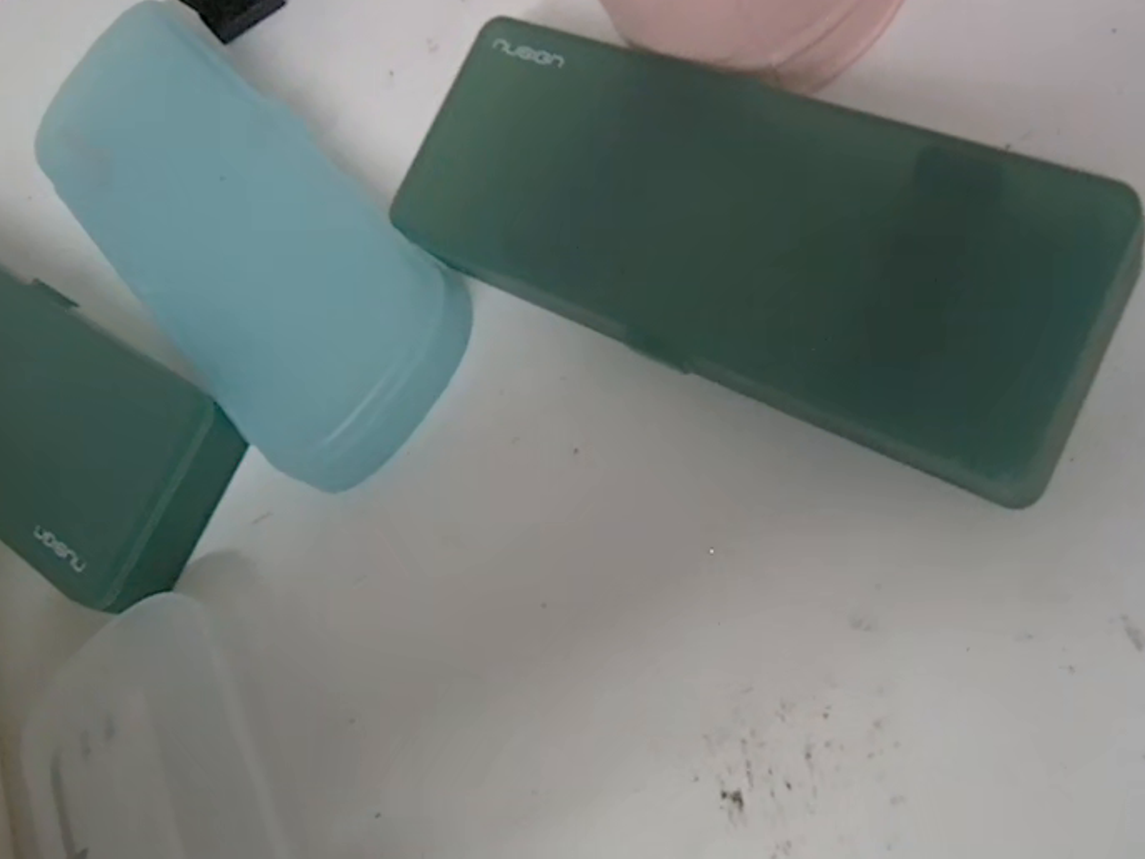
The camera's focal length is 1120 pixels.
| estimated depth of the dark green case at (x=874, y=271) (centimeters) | 26 |
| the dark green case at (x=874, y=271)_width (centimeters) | 7 |
